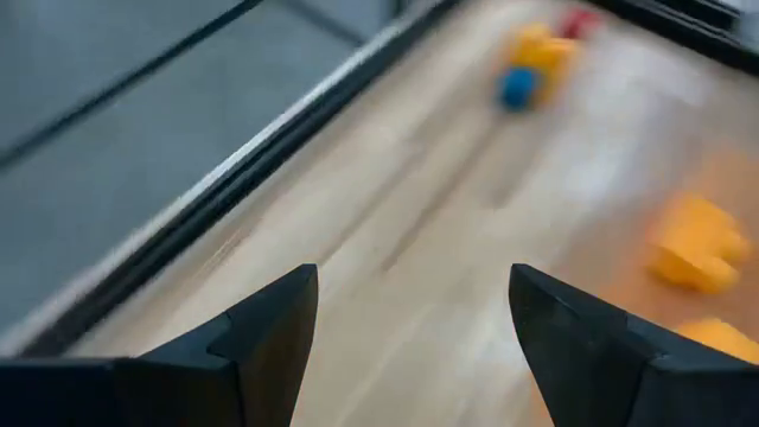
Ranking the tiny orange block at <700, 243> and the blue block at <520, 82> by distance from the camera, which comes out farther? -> the blue block
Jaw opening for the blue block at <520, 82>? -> roughly 0.03 m
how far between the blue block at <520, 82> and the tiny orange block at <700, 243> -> roughly 0.20 m
